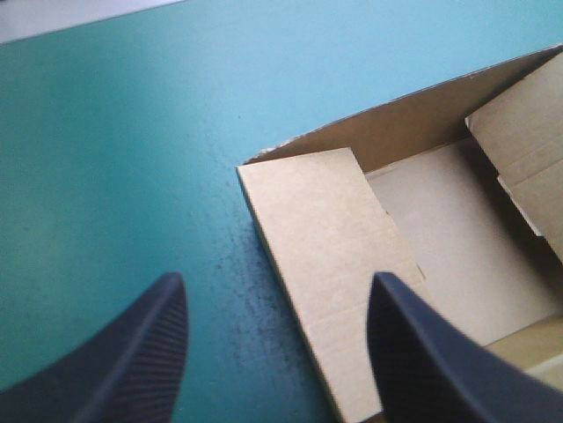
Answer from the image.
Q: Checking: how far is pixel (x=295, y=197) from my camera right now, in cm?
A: 28.7
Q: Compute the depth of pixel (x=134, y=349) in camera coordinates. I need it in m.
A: 0.079
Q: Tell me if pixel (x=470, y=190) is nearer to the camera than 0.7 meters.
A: yep
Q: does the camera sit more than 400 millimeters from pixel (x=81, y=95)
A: yep
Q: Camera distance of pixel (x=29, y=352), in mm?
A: 368
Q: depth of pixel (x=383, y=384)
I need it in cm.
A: 10.6
